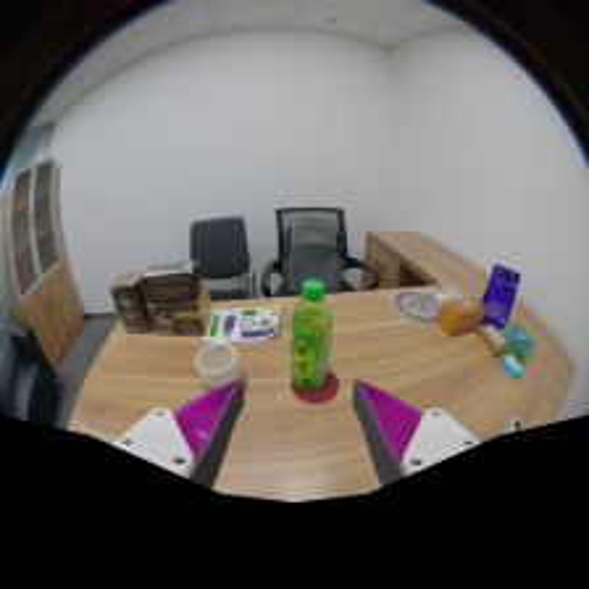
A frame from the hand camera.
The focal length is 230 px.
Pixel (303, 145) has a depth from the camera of 1.391 metres.
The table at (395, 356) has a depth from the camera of 0.457 metres.
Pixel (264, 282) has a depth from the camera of 1.153 metres.
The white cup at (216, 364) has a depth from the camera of 0.400 metres.
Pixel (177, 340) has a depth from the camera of 0.502 metres.
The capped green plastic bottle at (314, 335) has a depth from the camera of 0.331 metres.
